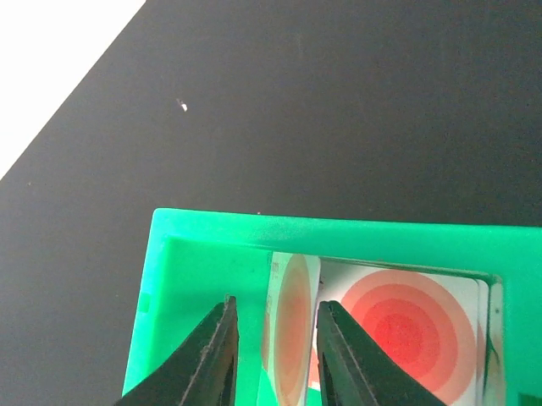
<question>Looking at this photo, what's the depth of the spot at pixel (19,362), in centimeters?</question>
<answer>30.6 centimeters</answer>
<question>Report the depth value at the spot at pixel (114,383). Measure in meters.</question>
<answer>0.233 meters</answer>
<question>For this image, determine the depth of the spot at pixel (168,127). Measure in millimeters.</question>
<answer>256 millimeters</answer>
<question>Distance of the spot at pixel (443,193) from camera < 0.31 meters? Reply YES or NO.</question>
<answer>YES</answer>
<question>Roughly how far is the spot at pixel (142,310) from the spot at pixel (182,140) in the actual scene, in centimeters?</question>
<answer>15.4 centimeters</answer>
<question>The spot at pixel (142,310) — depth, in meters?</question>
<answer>0.117 meters</answer>
